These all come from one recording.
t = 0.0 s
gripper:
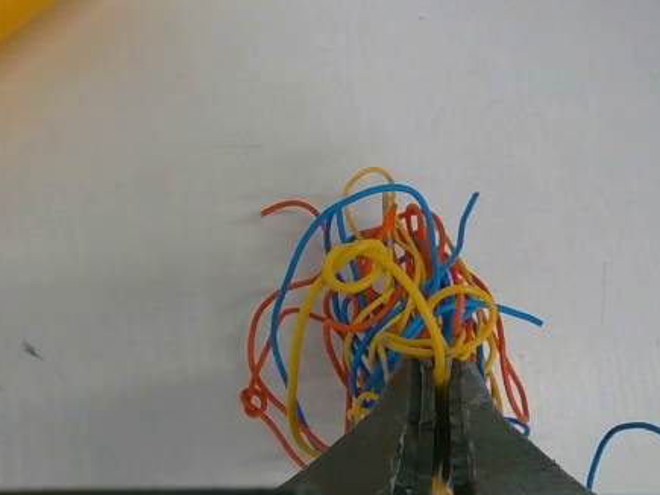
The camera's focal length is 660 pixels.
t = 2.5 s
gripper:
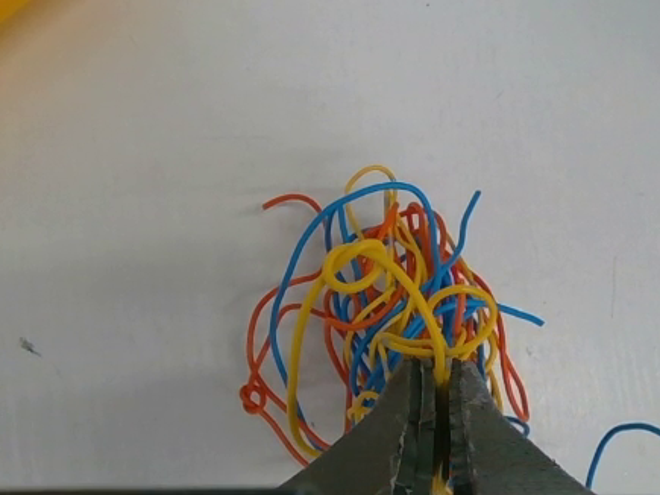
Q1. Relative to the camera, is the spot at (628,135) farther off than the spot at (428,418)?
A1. Yep

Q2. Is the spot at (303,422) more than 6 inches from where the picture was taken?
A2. Yep

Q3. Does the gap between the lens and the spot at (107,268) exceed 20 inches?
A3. Nope

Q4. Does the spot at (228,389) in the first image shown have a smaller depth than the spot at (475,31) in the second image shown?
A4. Yep

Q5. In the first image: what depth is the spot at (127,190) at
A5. 9.2 inches

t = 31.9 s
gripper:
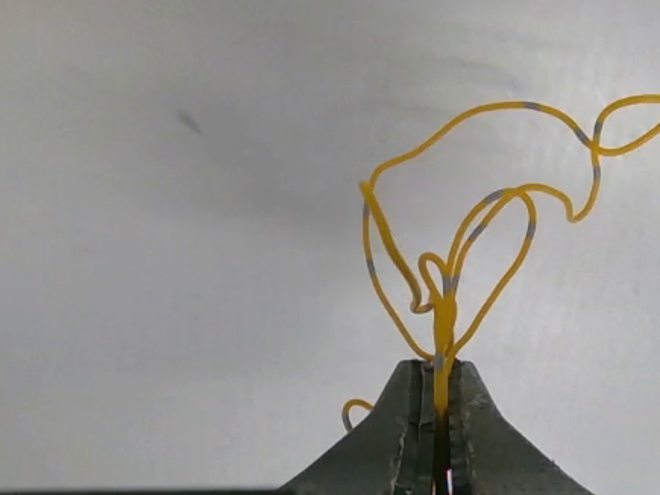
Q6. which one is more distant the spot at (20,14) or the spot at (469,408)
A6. The spot at (20,14)

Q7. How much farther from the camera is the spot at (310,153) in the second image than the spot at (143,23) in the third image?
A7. 2.5 inches

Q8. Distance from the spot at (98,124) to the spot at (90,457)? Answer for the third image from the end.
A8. 4.2 inches

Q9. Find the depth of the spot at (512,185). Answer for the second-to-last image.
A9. 9.8 inches

